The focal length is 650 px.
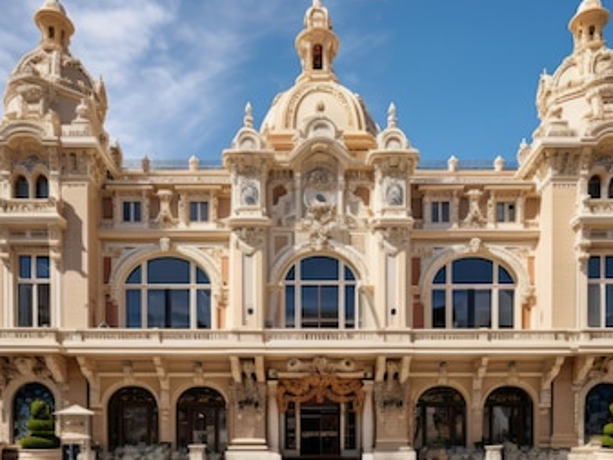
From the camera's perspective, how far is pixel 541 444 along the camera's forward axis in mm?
33824

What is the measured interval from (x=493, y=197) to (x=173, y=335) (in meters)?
19.2

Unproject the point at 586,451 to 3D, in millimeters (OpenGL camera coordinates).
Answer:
(14144, -11209, -32352)

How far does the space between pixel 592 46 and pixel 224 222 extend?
79.9 feet

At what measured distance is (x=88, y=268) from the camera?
115 feet

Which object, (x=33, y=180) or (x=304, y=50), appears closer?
(x=33, y=180)

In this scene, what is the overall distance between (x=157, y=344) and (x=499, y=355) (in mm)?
17521

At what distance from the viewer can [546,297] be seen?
34659 millimetres

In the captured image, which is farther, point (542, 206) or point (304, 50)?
point (304, 50)

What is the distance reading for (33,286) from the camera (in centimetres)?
3526

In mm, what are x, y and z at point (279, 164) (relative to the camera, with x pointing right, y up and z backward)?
(-1498, 3597, -36352)

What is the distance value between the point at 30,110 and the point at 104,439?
60.9 feet

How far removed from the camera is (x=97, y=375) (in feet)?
112

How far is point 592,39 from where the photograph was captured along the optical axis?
4022cm

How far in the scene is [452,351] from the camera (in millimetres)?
33020

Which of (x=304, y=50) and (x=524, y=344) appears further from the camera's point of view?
(x=304, y=50)

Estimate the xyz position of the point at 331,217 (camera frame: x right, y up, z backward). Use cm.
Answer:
(142, 69, -3640)

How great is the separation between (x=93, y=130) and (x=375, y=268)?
17.5 m

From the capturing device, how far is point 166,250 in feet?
120

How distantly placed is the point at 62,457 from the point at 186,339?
7.88 m

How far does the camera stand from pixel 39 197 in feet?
118
